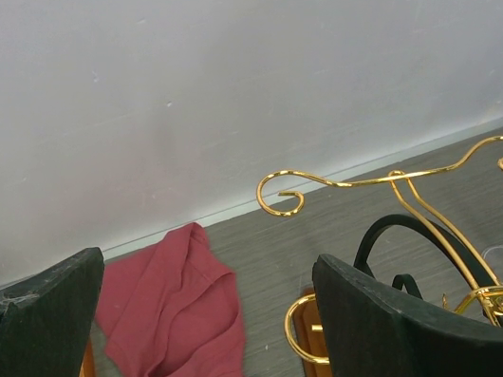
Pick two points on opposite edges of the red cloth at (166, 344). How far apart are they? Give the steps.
True size ≈ 17.7 cm
Opposite edges: (114, 360), (242, 323)
Size in the image = √((242 - 114)² + (360 - 323)²) = 133 px
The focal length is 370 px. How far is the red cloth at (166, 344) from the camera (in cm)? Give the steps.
Depth = focal length × true size / size in the image = 370 × 17.7 / 133 = 49.2 cm
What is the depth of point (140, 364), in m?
0.466
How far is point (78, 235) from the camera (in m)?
0.562
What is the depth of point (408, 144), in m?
0.667
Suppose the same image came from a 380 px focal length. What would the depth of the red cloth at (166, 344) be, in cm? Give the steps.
Depth = focal length × true size / size in the image = 380 × 17.7 / 133 = 50.6 cm
